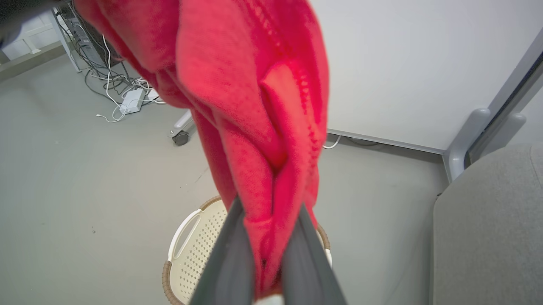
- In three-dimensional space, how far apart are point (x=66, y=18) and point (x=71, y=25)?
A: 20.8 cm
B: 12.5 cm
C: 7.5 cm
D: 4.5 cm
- D: 4.5 cm
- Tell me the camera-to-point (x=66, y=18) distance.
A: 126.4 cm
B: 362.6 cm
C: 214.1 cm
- A: 126.4 cm
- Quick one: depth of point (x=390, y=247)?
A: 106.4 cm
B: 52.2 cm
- B: 52.2 cm
